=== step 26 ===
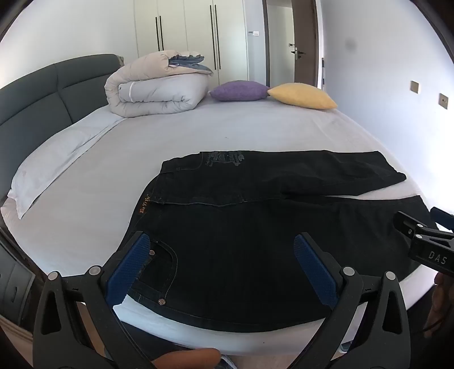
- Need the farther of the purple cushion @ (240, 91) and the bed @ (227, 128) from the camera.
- The purple cushion
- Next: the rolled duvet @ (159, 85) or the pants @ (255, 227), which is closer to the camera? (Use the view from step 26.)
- The pants
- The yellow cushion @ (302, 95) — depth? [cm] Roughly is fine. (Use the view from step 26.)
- Around 91 centimeters
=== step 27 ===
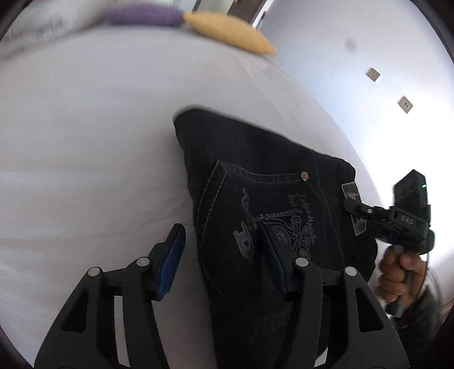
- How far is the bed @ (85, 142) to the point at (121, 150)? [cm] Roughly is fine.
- Around 6 centimeters
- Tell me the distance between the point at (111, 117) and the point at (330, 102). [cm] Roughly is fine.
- Around 155 centimeters
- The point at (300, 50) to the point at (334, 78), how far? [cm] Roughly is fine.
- Around 57 centimeters
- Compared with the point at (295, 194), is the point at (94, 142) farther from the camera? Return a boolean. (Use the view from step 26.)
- True
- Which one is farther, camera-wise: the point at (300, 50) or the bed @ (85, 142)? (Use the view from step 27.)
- The point at (300, 50)
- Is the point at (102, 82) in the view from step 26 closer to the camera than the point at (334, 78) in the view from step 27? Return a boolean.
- False
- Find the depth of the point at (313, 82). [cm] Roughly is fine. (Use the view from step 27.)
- Around 129 centimeters
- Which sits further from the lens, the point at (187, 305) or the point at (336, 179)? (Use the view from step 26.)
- The point at (336, 179)
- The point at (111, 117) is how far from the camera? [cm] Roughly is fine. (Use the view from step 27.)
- Around 23 centimeters
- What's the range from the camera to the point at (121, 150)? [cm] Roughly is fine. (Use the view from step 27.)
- Around 21 centimeters
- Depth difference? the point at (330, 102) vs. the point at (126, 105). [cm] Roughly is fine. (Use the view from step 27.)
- Around 94 centimeters
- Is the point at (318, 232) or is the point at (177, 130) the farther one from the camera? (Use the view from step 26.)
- The point at (177, 130)
